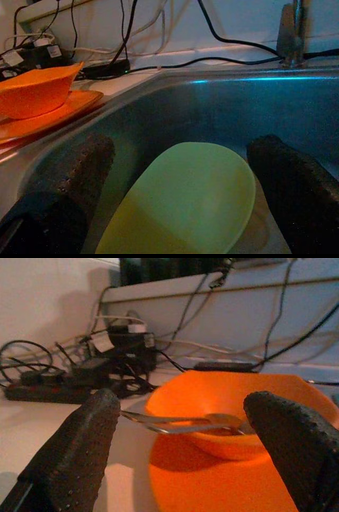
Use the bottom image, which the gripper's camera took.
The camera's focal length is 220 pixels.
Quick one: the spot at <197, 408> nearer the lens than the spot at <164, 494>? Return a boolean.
false
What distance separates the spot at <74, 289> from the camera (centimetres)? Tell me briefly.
63.2 cm or so.
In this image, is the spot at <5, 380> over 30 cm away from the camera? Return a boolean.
true
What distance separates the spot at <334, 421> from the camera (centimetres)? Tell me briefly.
Maybe 18.1 cm.
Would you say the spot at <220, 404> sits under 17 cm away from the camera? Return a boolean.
false
